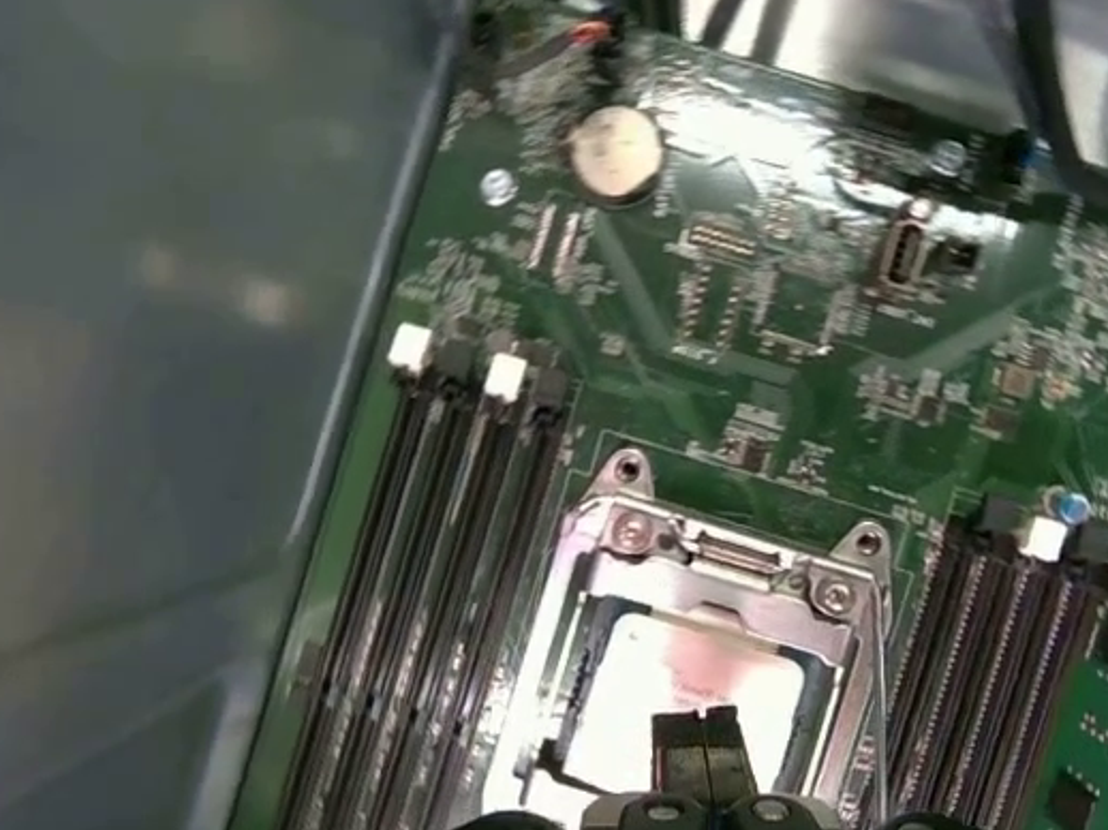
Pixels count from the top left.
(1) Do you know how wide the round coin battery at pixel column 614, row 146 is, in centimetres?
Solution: 2 centimetres
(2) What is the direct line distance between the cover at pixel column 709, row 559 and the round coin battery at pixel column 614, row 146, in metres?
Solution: 0.09 metres
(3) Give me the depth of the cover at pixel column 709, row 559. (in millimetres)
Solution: 184 millimetres
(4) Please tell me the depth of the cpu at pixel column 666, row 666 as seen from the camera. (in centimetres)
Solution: 18 centimetres
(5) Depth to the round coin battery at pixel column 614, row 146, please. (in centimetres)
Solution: 18 centimetres
